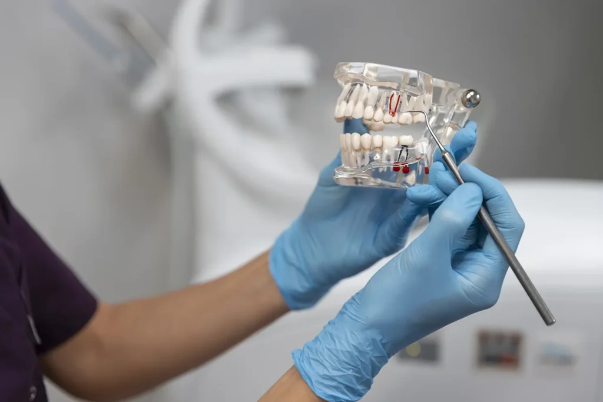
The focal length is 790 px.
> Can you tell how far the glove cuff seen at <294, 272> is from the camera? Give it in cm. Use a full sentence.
Seen from the camera, the glove cuff seen at <294, 272> lies at a depth of 61.6 centimetres.
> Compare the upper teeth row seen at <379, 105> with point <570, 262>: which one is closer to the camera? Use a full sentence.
Between the upper teeth row seen at <379, 105> and point <570, 262>, the lens is nearest to the upper teeth row seen at <379, 105>.
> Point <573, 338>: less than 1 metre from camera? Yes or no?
yes
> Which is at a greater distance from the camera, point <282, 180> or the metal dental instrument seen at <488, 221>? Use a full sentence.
Seen from the camera, of point <282, 180> and the metal dental instrument seen at <488, 221> the further one is point <282, 180>.
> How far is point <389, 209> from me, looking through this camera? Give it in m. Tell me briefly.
Looking through the camera, point <389, 209> is about 0.590 metres away.
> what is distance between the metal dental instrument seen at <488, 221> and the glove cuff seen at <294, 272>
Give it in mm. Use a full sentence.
The distance of the metal dental instrument seen at <488, 221> from the glove cuff seen at <294, 272> is about 183 millimetres.
